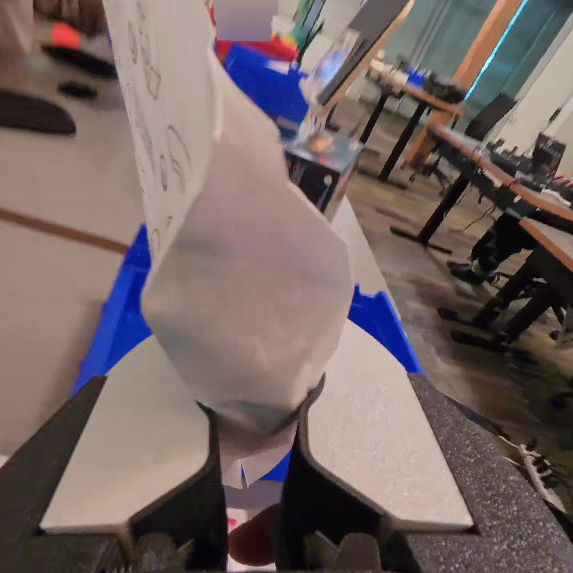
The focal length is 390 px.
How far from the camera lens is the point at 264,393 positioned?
78mm

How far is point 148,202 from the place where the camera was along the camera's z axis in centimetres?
8.8

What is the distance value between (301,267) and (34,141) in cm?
71.6

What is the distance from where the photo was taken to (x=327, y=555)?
0.687 feet

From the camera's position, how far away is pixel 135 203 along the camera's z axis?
595mm

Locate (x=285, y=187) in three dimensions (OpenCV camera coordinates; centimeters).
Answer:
(0.0, -1.5, 6.3)

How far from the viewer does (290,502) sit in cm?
7.9

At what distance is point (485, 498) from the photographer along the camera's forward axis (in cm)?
6.4

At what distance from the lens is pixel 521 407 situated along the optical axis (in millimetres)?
1883

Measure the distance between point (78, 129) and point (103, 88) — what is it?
0.946 ft

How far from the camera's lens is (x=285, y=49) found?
1.58 metres

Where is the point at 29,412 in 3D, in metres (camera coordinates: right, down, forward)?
(-0.208, 0.101, 0.293)

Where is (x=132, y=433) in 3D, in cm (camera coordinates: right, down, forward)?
(-3.1, 2.9, 7.3)

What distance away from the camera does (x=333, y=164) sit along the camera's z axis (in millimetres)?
599
